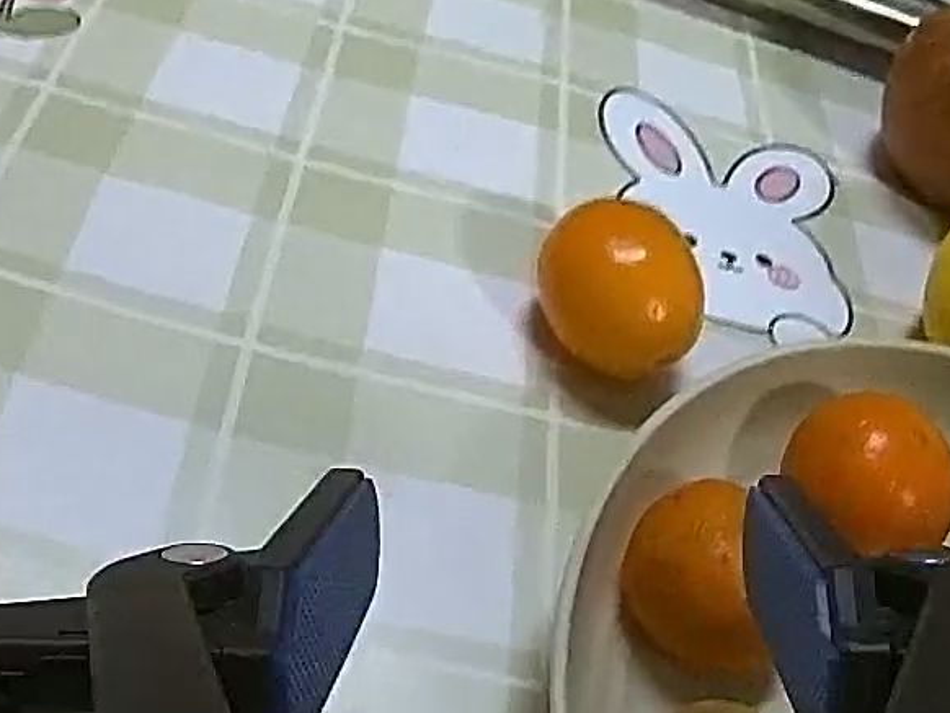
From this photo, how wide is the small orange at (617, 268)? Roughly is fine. roughly 3 cm
